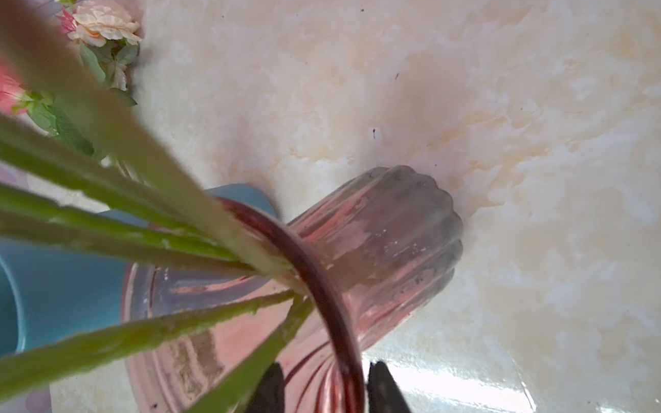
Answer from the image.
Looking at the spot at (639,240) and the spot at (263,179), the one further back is the spot at (263,179).
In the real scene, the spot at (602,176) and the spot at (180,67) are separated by 0.42 m, point to point.
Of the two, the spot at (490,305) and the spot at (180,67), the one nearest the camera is the spot at (490,305).
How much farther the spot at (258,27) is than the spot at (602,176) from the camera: 0.11 m.
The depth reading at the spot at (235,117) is 0.37 m.
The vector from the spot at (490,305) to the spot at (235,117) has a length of 0.29 m.
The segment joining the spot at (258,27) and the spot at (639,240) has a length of 0.35 m.
